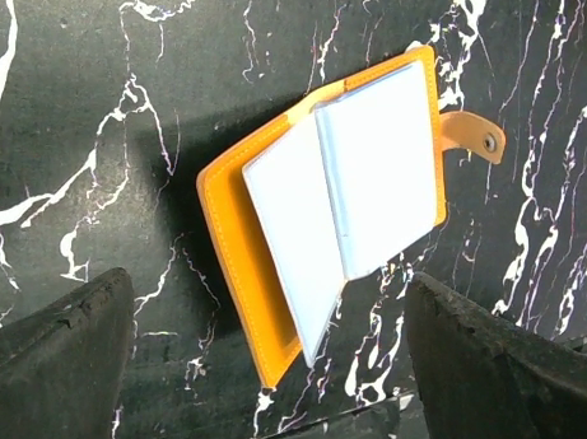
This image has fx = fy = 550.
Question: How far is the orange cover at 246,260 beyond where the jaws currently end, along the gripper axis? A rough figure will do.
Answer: 0.04 meters

